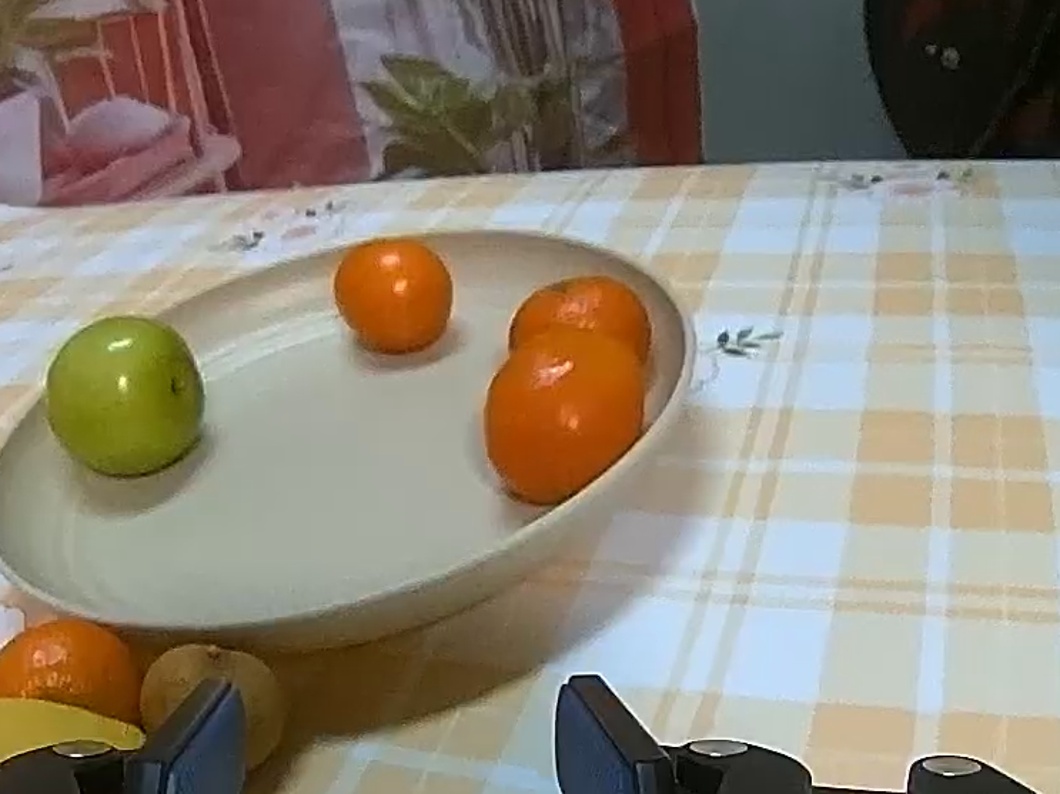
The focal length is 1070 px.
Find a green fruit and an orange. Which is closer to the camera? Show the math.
Green fruit: at (126, 384), depth ≈ 28.7 cm
Orange: at (569, 389), depth ≈ 23.7 cm
Depths: 23.7 < 28.7
Closer: orange
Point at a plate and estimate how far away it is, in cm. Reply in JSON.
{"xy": [340, 506], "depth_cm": 27.2}
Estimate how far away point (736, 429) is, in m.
0.265
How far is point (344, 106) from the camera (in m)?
0.870
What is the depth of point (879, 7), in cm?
125.6
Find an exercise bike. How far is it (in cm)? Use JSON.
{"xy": [1036, 16], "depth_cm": 97.8}
